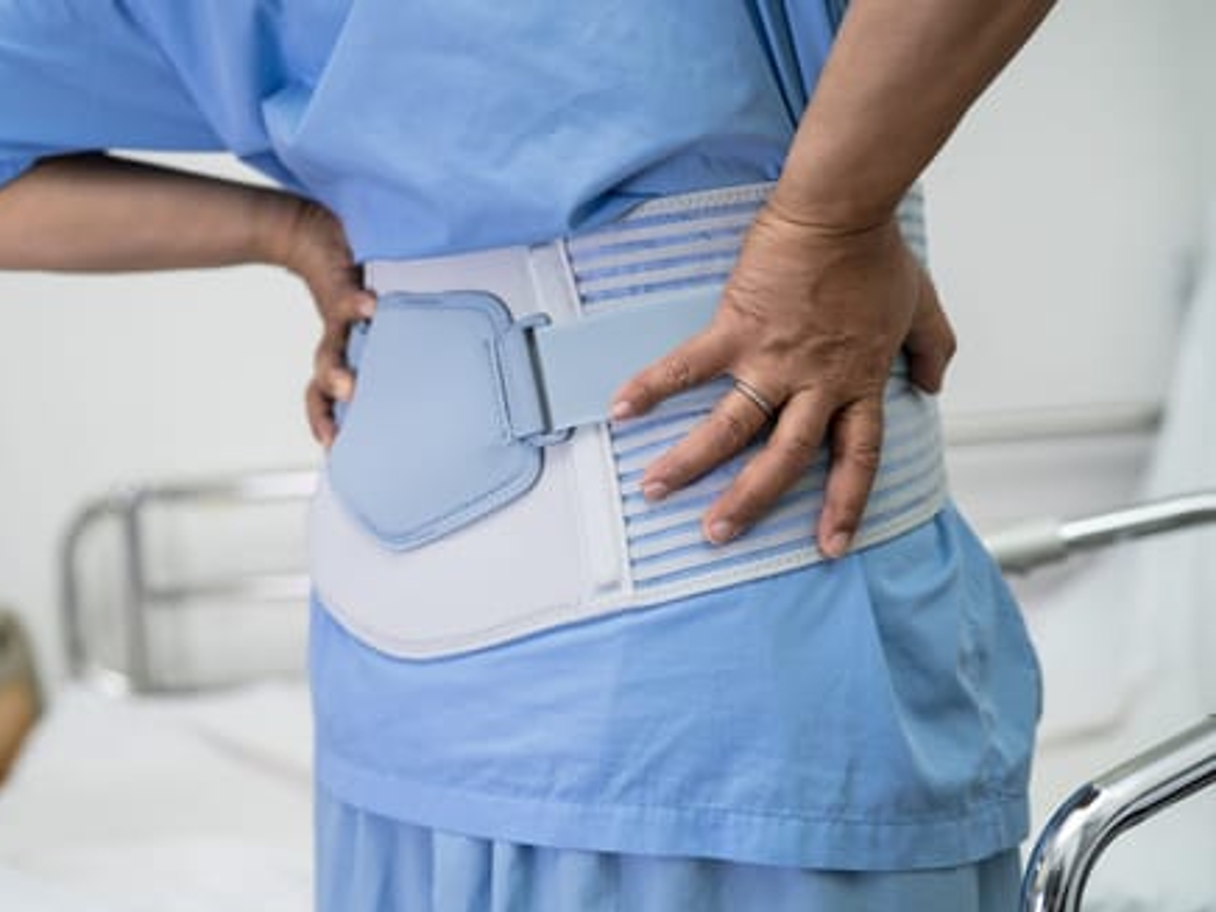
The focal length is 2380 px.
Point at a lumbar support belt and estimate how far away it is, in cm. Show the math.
Pixel: (548, 469)
Edge pixels: (324, 481), (938, 447)
Size in pixels = sqrt((938 - 324)**2 + (481 - 447)**2) = 615 px
Physical size ~ 34.0 cm
Depth = focal length * physical size / size in pixels = 2380 * 34.0 / 615 = 131.6 cm
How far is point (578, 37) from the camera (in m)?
1.252
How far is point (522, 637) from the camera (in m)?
1.299
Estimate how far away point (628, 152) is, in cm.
124.7
